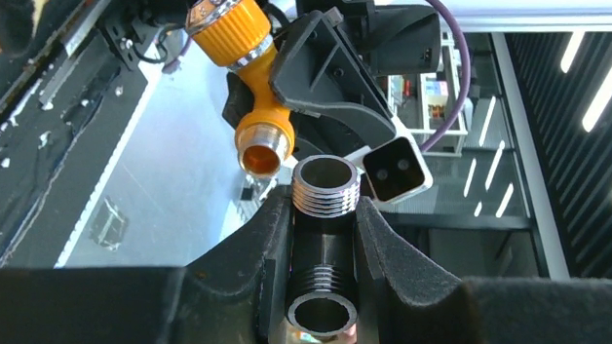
Q: If the image is turned a quarter turn counterclockwise, does the brass-orange bent spout end up higher or lower than the silver threaded fitting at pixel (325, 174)?
A: lower
Q: With left and right reversed by mistake, which of the silver threaded fitting or the brass-orange bent spout would be picked as 'the one on the left'?
A: the silver threaded fitting
Q: A robot ignoring depth compares the image sizes of the brass-orange bent spout and the silver threaded fitting. Would it overestimate or underestimate the true size of the brass-orange bent spout relative to the silver threaded fitting?
A: underestimate
